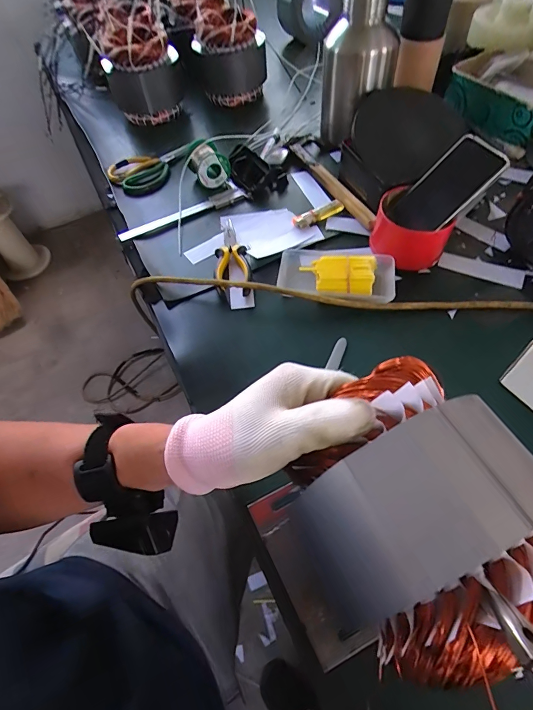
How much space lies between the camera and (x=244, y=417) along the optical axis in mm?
249

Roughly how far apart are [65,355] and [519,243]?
1.506 m

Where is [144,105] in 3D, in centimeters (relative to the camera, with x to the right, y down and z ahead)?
(-27.5, -56.5, 86.9)

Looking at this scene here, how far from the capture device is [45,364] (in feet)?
4.899

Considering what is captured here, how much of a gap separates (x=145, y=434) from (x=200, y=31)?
34.85 inches

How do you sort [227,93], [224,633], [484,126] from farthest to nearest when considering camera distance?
[227,93] → [484,126] → [224,633]

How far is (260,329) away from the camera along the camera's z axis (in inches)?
21.06

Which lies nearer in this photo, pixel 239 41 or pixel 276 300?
pixel 276 300

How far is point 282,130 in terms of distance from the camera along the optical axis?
80.1 cm

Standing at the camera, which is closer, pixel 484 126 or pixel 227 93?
pixel 484 126

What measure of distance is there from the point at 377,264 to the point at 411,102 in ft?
0.896

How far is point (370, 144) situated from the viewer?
2.060ft

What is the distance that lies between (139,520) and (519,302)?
20.48 inches

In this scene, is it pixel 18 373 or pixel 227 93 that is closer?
pixel 227 93

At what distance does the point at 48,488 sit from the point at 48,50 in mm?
1179

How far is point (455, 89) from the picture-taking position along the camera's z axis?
0.756 m

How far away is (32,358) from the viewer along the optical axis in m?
1.513

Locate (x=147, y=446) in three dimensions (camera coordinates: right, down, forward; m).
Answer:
(-0.084, 0.064, 0.271)

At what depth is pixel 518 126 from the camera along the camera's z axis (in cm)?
67.9

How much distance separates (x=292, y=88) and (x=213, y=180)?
376 millimetres

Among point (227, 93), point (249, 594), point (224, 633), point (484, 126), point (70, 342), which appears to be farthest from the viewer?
point (70, 342)

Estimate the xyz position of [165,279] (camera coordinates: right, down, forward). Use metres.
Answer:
(-0.143, -0.107, 0.543)

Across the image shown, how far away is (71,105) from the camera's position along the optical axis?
97.3 cm
